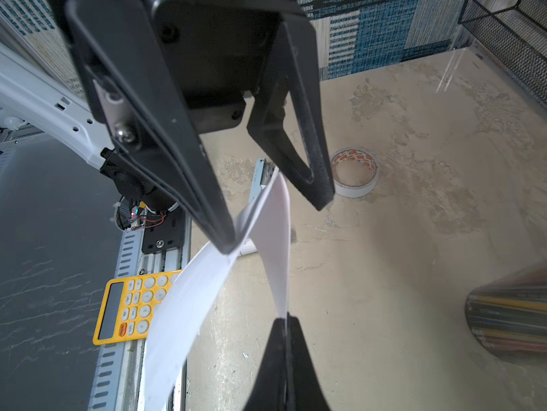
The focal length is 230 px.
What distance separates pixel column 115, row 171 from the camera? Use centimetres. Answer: Roughly 34.3 cm from the viewpoint.
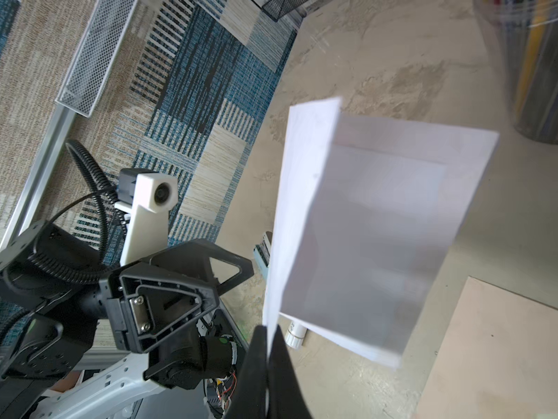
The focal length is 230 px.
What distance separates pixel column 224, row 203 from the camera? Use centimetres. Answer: Roughly 71.2 cm from the viewpoint.
